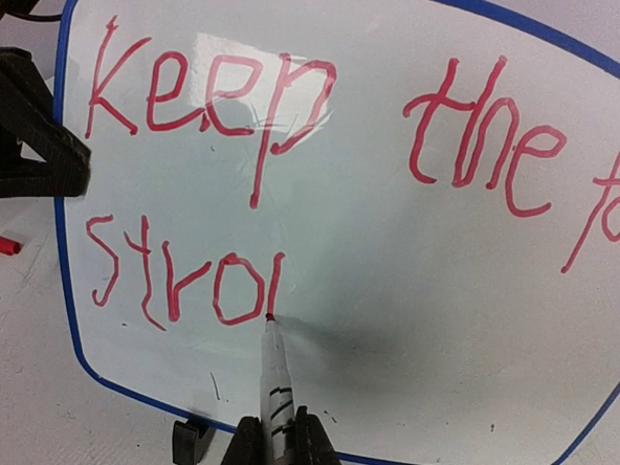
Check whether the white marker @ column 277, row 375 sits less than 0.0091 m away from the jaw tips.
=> No.
